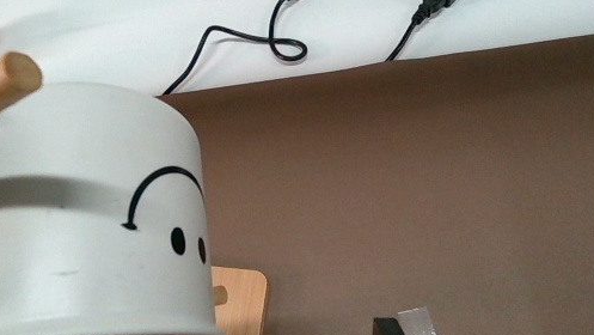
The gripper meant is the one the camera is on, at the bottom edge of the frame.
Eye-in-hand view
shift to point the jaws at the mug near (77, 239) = 43 mm to the left, 42 mm up.
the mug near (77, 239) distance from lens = 129 mm.
